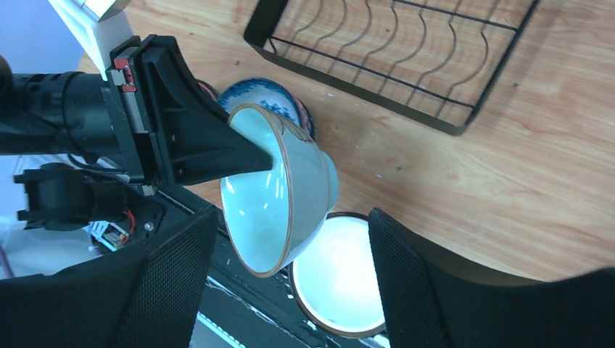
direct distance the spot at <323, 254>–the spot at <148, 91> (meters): 0.231
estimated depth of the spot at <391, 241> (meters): 0.109
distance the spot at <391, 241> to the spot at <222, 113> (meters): 0.183
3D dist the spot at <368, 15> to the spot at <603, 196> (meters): 0.329
